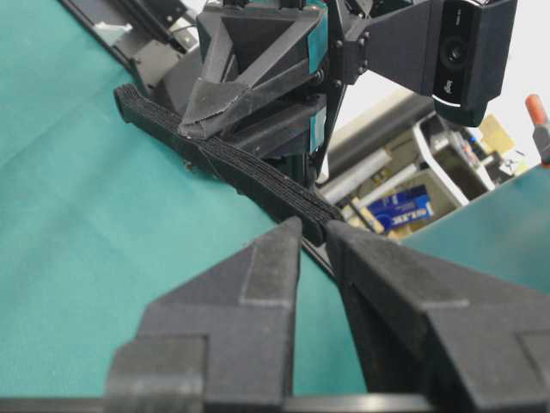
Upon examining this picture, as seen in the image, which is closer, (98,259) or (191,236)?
(98,259)

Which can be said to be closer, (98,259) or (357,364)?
(98,259)

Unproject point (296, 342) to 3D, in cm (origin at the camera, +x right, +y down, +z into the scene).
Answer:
(2.6, 13.6, 59.5)

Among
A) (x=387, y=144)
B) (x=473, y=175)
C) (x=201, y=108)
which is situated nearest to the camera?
(x=201, y=108)

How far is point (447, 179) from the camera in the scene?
103.63 inches

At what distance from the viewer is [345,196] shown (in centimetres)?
326.7

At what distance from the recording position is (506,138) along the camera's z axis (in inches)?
128.78

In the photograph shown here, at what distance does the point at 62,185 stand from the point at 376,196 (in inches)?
97.72

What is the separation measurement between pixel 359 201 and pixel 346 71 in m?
2.658

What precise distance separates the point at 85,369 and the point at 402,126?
9.243 feet

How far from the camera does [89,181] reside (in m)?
0.471

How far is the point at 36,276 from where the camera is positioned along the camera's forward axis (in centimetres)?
37.1

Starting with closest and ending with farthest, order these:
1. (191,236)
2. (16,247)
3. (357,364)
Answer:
(16,247) → (191,236) → (357,364)

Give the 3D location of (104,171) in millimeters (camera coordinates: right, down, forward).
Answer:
(-148, -38, 495)

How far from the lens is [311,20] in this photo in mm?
234

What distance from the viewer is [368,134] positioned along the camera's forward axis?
3.064 meters

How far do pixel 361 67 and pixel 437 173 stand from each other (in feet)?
7.969

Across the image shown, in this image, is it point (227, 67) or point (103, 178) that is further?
point (103, 178)

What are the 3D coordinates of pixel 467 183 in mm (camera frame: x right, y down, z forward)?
(1003, -159, 2866)

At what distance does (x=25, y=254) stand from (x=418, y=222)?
9.366 feet

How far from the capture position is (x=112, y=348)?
0.389 meters

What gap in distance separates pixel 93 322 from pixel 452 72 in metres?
0.281

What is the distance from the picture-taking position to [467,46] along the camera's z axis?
0.257m
